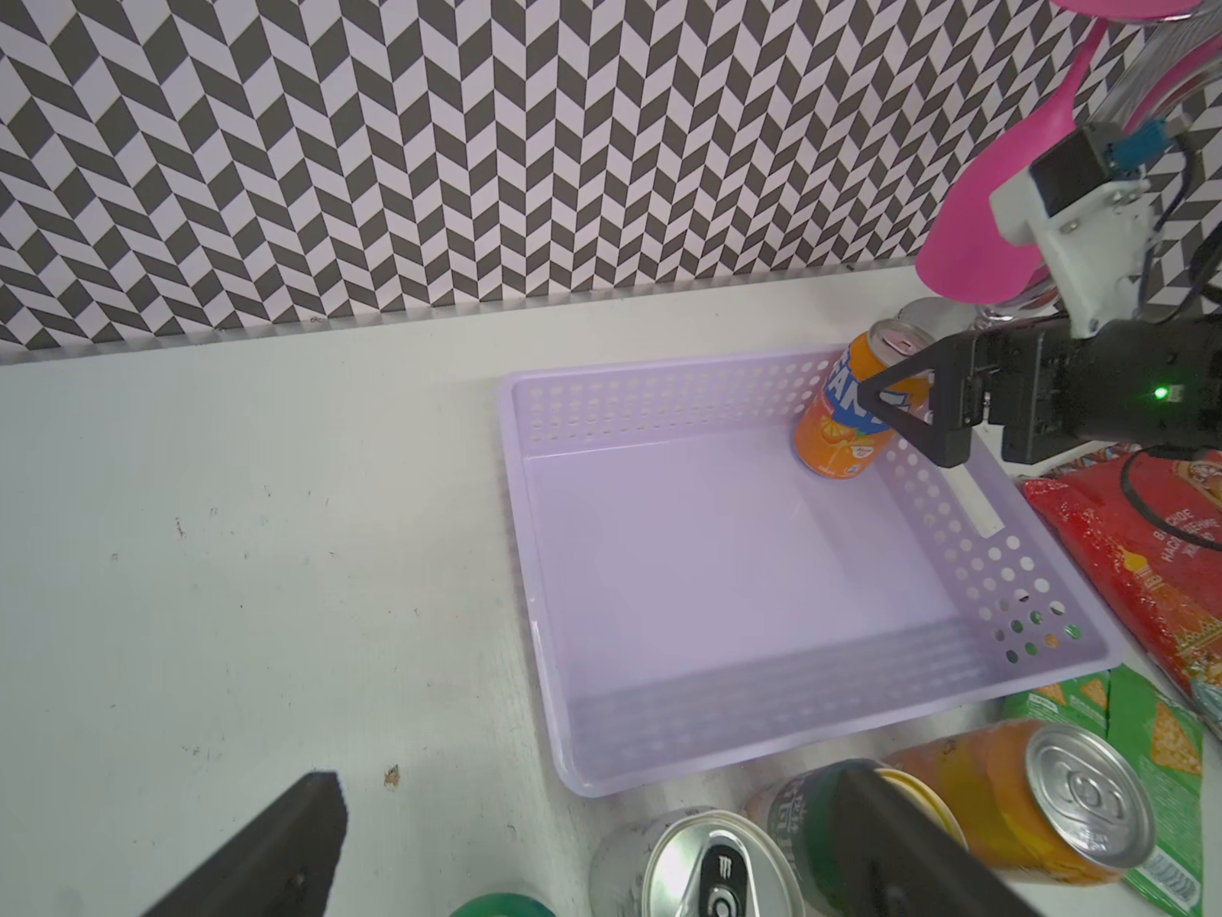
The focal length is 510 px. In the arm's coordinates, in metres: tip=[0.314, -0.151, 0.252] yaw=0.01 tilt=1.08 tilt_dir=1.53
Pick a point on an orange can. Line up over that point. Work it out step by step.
Orange can: pixel (841, 420)
Spot straight below the gripper: (524, 845)
Error right in the image: about 0.233 m
Error up in the image: about 0.258 m
Image right, in the arm's axes = (cos(yaw), sin(yaw)) = (cos(0.01), sin(0.01)) = (1.000, 0.010)
Image up, in the arm's axes = (-sin(yaw), cos(yaw)) = (-0.010, 1.000)
Move = error right * image right + error up * image up = 0.233 * (1.000, 0.010) + 0.258 * (-0.010, 1.000) = (0.230, 0.260) m
Target = tip + move = (0.314, -0.151) + (0.230, 0.260) = (0.544, 0.109) m
Length of the move = sqrt(0.230^2 + 0.260^2) = 0.347 m
Already lined up (within 0.02 m)? 0.347 >= 0.02, so no
